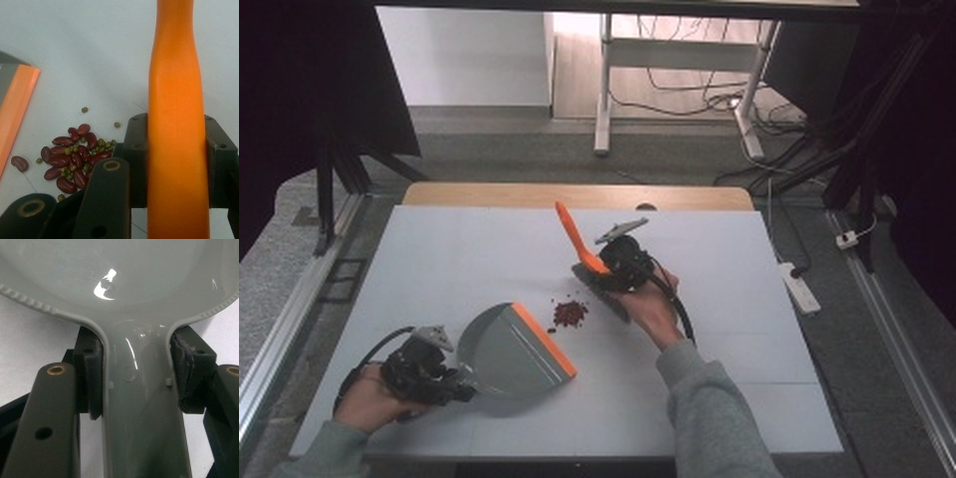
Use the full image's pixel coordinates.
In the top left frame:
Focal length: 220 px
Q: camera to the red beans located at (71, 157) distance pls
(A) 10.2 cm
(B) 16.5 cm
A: B
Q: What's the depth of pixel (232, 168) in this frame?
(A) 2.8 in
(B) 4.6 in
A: A
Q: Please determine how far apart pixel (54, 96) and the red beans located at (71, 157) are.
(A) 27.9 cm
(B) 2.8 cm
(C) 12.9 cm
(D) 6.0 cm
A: D
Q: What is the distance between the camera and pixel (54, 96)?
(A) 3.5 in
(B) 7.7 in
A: B
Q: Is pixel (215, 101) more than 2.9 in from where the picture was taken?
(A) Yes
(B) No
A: A
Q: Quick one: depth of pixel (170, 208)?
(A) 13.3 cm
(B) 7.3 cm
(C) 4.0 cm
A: B
